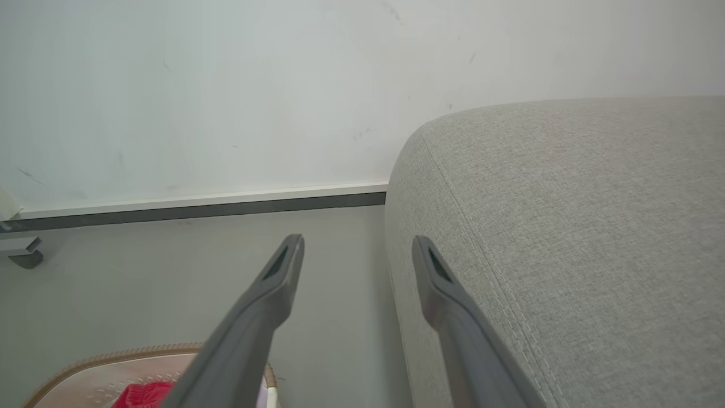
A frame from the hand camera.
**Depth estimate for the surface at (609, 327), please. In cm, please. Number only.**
13.7

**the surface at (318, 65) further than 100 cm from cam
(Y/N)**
N.

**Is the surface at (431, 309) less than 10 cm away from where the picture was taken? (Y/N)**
Y.

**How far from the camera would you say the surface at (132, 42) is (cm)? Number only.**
48.1

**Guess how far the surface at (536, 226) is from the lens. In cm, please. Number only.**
19.3

